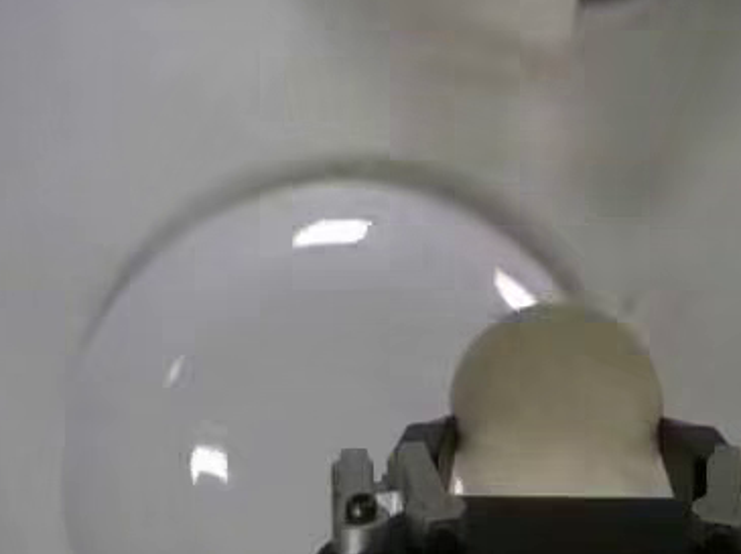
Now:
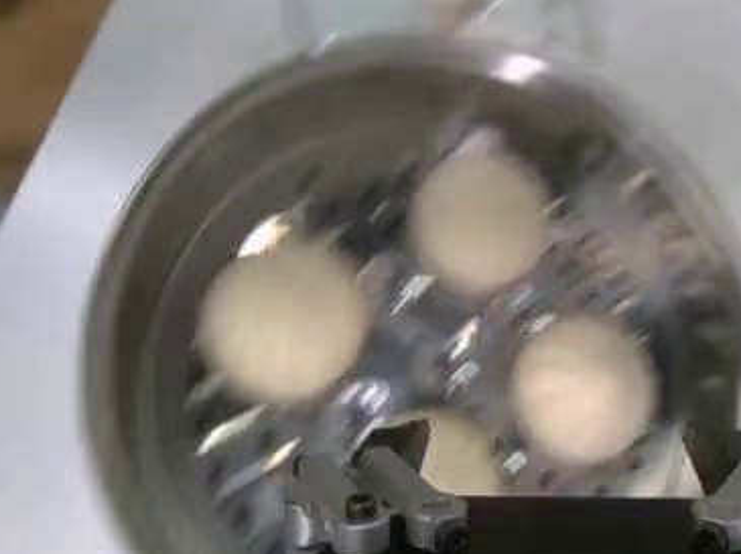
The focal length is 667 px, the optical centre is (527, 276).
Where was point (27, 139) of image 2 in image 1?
out of view
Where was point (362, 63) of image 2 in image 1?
out of view
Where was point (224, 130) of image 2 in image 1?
out of view
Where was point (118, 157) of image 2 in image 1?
out of view
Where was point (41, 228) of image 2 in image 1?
out of view
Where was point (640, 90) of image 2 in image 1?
out of view
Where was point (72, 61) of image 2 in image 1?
out of view
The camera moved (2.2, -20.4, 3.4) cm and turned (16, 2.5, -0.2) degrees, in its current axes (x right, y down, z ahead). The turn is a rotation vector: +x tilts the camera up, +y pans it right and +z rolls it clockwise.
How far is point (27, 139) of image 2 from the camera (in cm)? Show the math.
Match in image 1: out of view, so can't triangulate
Estimated depth: about 114.4 cm
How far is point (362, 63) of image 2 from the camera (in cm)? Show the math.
Match in image 1: out of view, so can't triangulate
Estimated depth: about 31.5 cm
